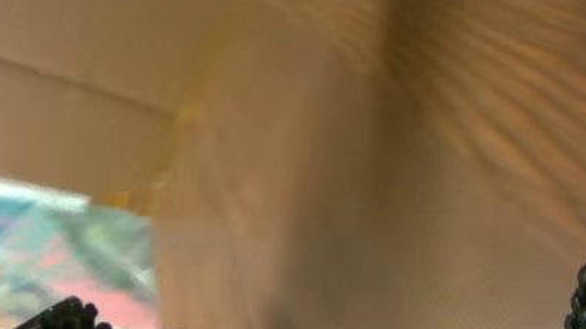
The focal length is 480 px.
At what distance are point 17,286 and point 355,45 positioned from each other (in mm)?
869

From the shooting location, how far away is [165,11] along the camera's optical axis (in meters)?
0.76

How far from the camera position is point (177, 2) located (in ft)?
2.49

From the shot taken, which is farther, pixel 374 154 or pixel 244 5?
pixel 244 5

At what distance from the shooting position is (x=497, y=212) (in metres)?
0.25

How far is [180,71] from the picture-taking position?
0.82 meters

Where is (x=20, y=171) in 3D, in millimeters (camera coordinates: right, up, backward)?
(-460, -10, -831)

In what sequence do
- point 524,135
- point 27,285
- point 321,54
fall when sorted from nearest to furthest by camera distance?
point 524,135
point 321,54
point 27,285

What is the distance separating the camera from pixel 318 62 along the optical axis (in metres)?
0.47

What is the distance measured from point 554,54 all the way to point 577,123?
0.142 ft

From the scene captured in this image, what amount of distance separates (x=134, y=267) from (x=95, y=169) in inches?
9.87

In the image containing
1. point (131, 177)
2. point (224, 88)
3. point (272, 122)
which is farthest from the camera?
point (131, 177)

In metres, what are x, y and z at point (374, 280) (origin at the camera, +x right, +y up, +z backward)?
(0.054, -0.077, -0.318)

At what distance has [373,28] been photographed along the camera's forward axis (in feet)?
1.30

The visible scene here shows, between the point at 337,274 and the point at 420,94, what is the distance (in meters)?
0.14

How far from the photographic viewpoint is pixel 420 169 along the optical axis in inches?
12.02

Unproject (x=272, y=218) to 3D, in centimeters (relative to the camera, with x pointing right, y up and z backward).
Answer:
(-1.9, -5.2, -46.8)

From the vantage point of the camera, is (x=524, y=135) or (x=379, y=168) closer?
(x=524, y=135)

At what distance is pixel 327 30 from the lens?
0.47 metres

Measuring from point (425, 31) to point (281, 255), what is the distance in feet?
0.74

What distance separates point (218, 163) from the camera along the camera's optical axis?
642mm

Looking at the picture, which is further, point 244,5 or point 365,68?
point 244,5

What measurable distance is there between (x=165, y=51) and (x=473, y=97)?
0.62 meters
